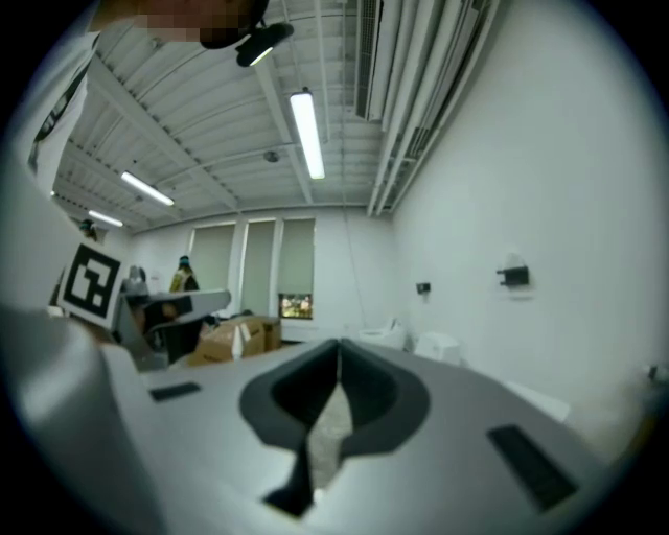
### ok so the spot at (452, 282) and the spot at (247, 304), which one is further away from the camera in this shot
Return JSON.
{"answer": "spot at (247, 304)"}

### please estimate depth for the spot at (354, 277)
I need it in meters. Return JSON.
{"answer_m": 2.94}

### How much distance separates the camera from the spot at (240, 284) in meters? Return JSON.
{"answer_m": 3.00}

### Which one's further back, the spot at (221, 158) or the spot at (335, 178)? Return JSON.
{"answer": "spot at (335, 178)"}

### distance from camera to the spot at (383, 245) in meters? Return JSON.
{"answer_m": 3.06}

